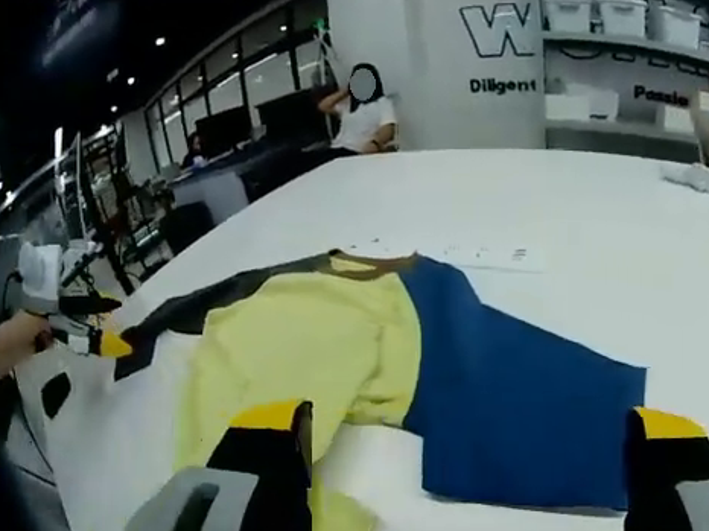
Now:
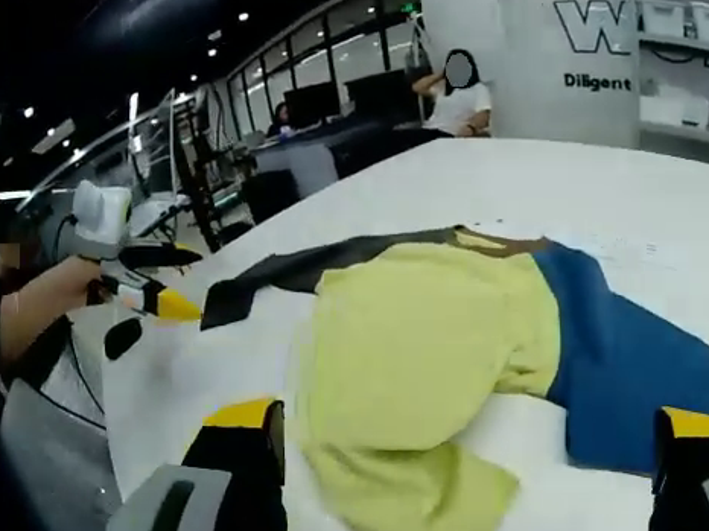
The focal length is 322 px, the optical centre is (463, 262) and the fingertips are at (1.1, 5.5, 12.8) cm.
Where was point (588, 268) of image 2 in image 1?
[455, 282]
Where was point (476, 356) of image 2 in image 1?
[336, 387]
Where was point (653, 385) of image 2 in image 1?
[524, 403]
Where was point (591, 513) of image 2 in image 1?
out of view
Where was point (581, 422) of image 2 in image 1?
[439, 450]
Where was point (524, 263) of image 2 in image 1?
[390, 284]
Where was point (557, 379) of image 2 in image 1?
[413, 406]
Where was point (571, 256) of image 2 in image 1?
[438, 270]
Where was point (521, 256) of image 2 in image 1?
[388, 276]
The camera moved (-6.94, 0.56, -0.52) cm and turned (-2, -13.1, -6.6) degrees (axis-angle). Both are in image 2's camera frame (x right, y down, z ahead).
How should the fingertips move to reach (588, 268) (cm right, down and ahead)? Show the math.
Match in image 1: (455, 282)
Lens distortion: too large to triangulate
Estimated depth ≈ 31.9 cm
Right of the camera ≈ 13.0 cm
Down from the camera ≈ 0.7 cm
From the fingertips = (right, down, depth) - fingertips = (13.0, 0.7, 31.9) - (1.1, 5.5, 12.8) = (11.9, -4.8, 19.1) cm
Between the fingers? no
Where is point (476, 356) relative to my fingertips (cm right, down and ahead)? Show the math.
Match in image 1: (336, 387)
Lens distortion: too large to triangulate
Estimated depth ≈ 25.6 cm
Right of the camera ≈ 1.1 cm
Down from the camera ≈ 7.8 cm
From the fingertips = (right, down, depth) - fingertips = (1.1, 7.8, 25.6) - (1.1, 5.5, 12.8) = (0.0, 2.3, 12.8) cm
Between the fingers? no
